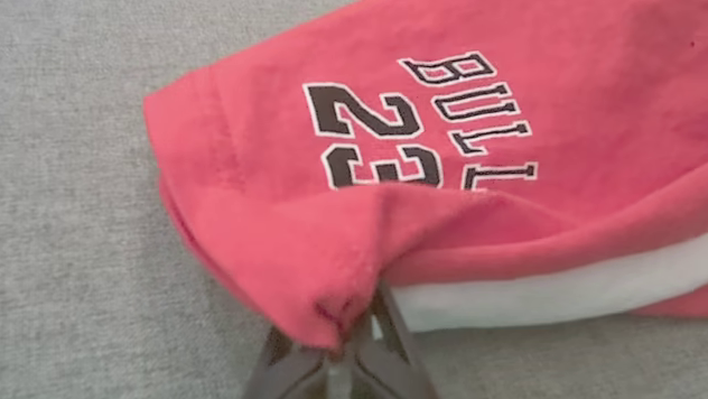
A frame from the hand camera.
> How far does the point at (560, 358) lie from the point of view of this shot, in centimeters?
The z-distance from the camera to the point at (560, 358) is 13.6 centimeters.
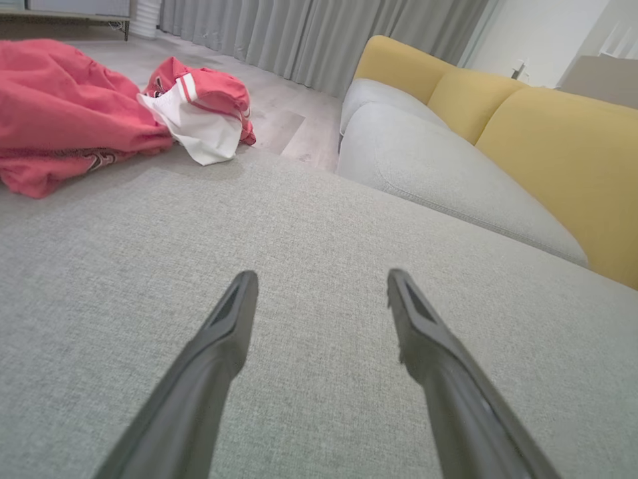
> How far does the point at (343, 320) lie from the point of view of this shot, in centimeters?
The z-distance from the camera to the point at (343, 320) is 21.9 centimeters.
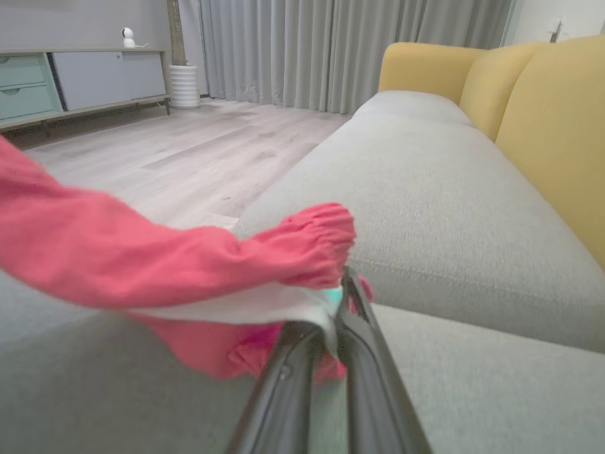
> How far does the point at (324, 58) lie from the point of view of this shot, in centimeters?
The z-distance from the camera to the point at (324, 58) is 330.1 centimeters.
